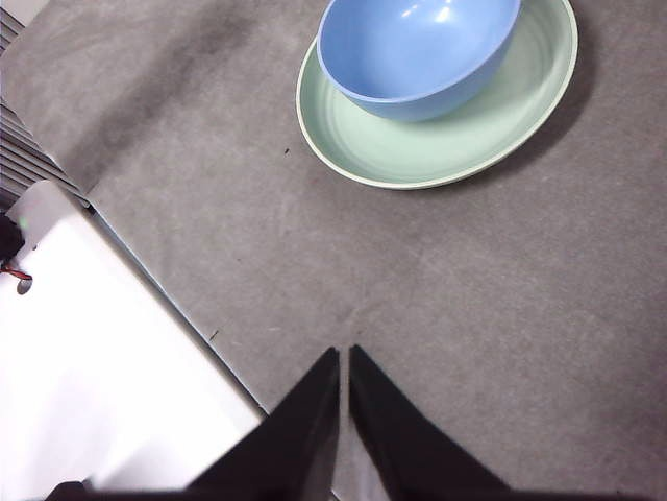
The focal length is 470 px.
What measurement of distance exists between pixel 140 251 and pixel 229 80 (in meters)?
0.178

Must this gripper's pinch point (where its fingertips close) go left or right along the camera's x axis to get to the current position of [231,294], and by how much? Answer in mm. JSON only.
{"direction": "left", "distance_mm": 85}

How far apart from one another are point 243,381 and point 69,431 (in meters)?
0.153

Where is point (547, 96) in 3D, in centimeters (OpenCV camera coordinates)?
(13.3, -9.8, 30.5)

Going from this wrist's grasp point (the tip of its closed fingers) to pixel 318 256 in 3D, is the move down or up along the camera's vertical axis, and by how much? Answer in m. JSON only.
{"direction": "up", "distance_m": 0.024}

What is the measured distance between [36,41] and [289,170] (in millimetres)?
461

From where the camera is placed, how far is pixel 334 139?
36.7 cm

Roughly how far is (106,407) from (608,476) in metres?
0.335

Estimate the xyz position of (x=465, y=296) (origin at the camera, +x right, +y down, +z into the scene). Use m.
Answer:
(0.077, 0.030, 0.294)

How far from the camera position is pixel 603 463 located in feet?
0.787

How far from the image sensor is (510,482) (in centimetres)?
25.2

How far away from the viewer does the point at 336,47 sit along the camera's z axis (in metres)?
0.345

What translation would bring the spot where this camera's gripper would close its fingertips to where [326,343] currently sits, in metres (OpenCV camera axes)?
(-0.011, 0.034, 0.194)

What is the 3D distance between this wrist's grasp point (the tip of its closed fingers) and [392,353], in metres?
0.182

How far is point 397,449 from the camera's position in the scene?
0.246ft

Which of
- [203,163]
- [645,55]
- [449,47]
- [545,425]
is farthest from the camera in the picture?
[203,163]

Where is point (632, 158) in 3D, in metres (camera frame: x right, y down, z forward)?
(0.176, -0.055, 0.287)

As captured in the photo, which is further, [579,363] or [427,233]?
[427,233]

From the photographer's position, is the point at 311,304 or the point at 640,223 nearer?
the point at 640,223

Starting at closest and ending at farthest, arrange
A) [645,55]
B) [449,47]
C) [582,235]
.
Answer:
[582,235] < [645,55] < [449,47]

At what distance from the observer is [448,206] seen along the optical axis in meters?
0.320

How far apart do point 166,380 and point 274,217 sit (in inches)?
5.71

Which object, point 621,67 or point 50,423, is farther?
point 50,423

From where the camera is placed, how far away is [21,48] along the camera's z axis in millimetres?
613

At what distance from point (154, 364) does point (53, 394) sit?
0.330 feet

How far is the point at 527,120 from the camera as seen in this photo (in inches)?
12.18

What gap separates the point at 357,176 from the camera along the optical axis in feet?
1.077
